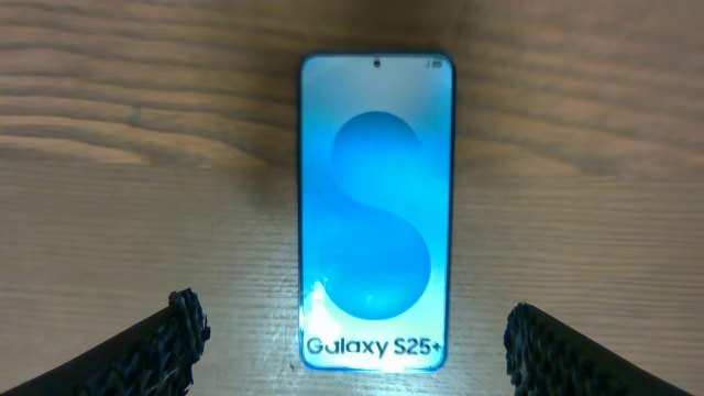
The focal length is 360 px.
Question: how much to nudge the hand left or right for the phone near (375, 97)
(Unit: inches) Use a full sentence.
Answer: Compared with the fingertips, the phone sits off to the side by 0.4 inches right.

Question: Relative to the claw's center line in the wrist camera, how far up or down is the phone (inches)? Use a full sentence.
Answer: The vertical component of the phone's offset from the gripper axis, in the wrist image, is 1.6 inches up.

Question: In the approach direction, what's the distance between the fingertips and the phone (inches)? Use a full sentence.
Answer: In the pointing direction, the distance still to close between the jaws and the phone is 4.0 inches.

